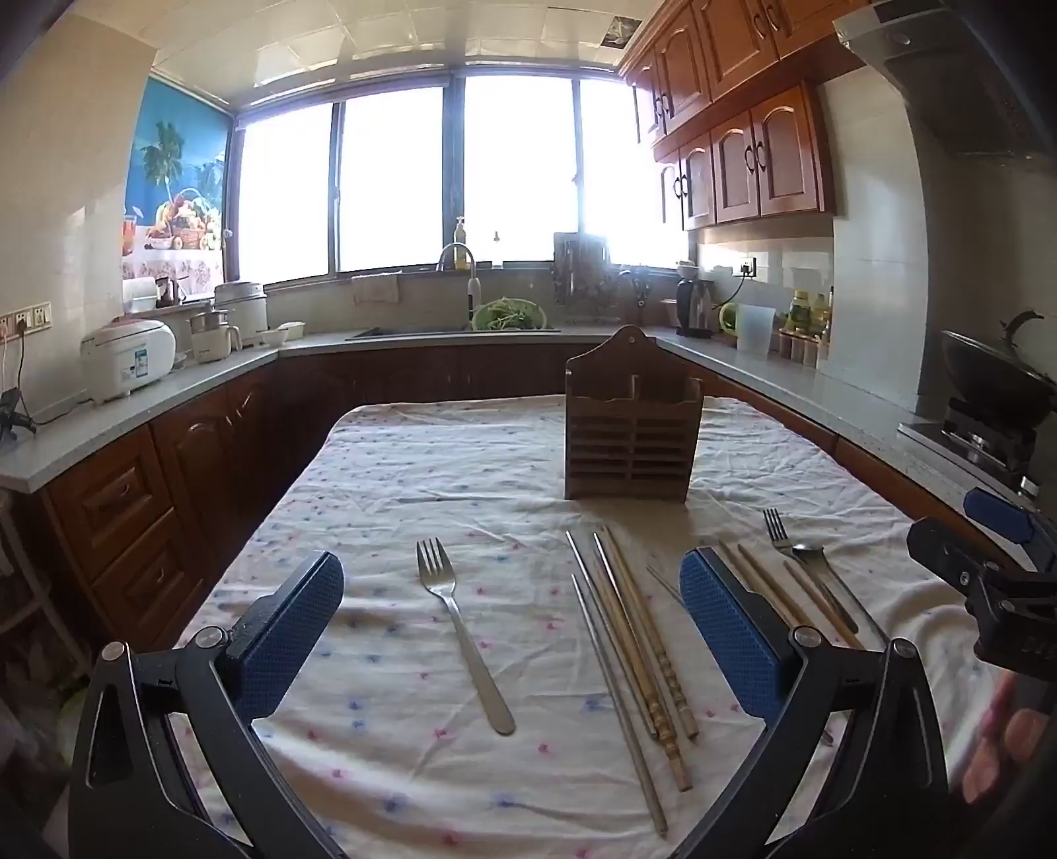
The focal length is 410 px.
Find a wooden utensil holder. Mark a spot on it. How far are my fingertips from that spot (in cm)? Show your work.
Where the fingertips would meet: at (507, 540), depth: about 13.1 cm
Wooden utensil holder: at (633, 404), depth: about 39.8 cm
Forward = object depth - fingertip depth = 39.8 - 13.1 = 26.7 cm
Right of the fingertips: about 12.6 cm
Down from the fingertips: about -6.5 cm
Total distance = sqrt(forward^2 + right^2 + down^2) = sqrt(26.7^2 + 12.6^2 + (-6.5)^2) = 30.2 cm
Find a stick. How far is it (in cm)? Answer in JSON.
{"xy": [625, 723], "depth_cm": 18.7}
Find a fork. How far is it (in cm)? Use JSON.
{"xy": [435, 567], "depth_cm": 32.9}
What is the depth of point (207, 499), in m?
0.920
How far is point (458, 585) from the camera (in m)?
0.313
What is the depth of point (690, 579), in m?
0.100
